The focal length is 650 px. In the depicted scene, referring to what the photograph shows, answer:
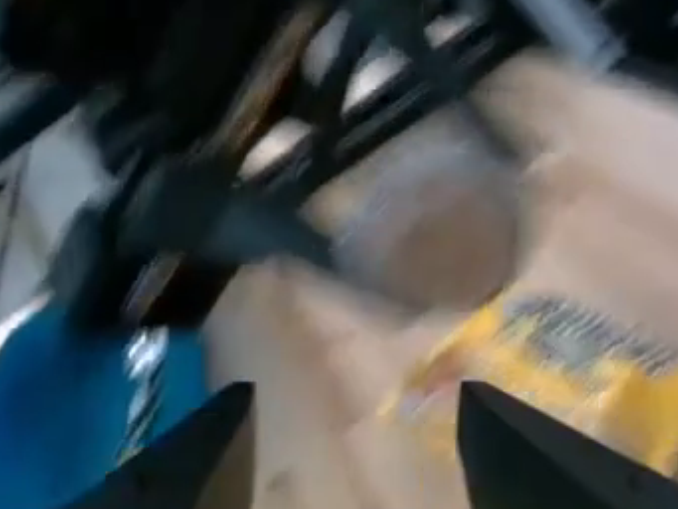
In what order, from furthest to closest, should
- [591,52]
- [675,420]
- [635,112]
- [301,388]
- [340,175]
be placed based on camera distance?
[340,175] > [591,52] > [635,112] > [301,388] > [675,420]

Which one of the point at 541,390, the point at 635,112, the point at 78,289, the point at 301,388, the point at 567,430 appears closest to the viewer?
the point at 567,430

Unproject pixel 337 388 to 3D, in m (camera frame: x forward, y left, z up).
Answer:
(0.437, 0.002, -0.092)

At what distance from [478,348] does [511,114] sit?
11.37 inches

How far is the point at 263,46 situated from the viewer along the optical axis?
0.186 m

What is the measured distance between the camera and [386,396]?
1.352 feet

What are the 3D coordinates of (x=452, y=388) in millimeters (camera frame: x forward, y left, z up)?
(342, -60, -71)

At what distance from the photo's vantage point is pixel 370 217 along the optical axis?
137 millimetres

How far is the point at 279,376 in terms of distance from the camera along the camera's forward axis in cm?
47.3

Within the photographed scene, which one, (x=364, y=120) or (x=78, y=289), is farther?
(x=364, y=120)

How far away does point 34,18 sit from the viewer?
0.487 ft

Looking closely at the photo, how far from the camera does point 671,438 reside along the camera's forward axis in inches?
11.09

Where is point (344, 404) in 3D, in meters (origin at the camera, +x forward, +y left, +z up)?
(0.423, -0.004, -0.100)

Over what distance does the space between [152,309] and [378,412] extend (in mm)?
230

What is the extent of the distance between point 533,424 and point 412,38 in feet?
0.324

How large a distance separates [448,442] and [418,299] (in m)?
0.203

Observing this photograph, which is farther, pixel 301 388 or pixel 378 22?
pixel 301 388

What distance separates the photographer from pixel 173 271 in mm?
201

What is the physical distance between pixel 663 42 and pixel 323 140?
35.7 centimetres

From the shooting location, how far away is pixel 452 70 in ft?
0.493

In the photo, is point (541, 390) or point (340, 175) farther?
point (340, 175)

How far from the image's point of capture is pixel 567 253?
427 millimetres

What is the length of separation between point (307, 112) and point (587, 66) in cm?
43.4
